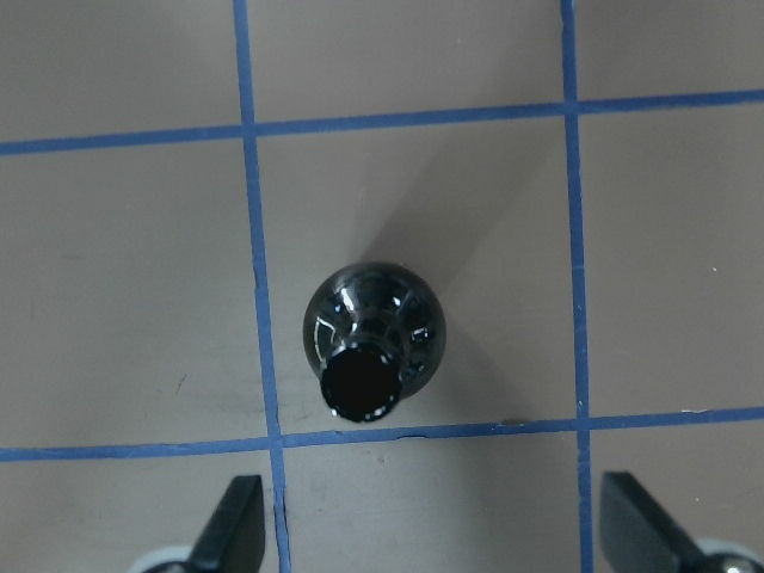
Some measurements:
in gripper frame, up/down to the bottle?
Up: 3.1 cm
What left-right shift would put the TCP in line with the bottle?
Left: 1.3 cm
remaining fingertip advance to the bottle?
About 2.7 cm
